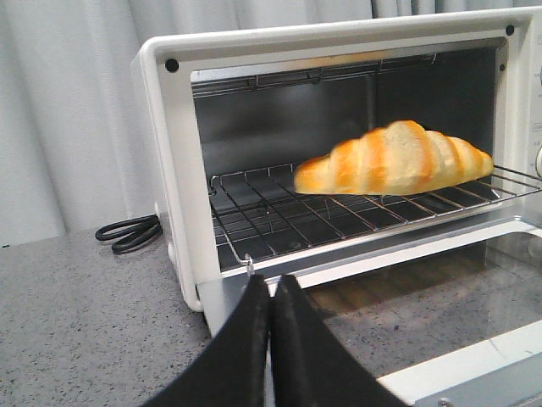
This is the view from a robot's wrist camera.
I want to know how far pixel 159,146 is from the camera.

0.257 metres

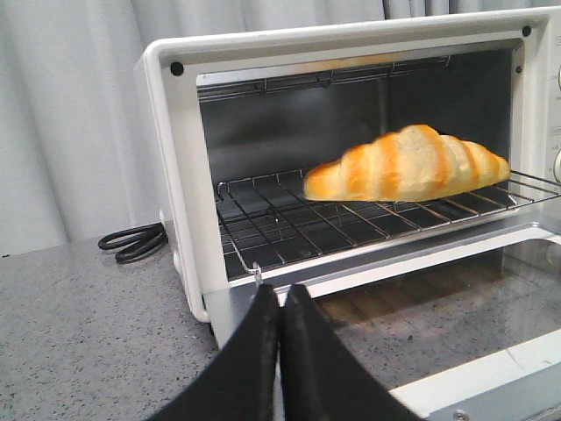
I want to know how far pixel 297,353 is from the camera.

0.079 metres

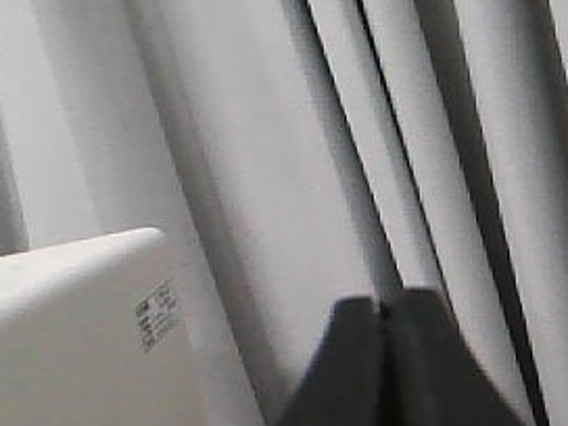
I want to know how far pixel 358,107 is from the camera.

0.658 metres

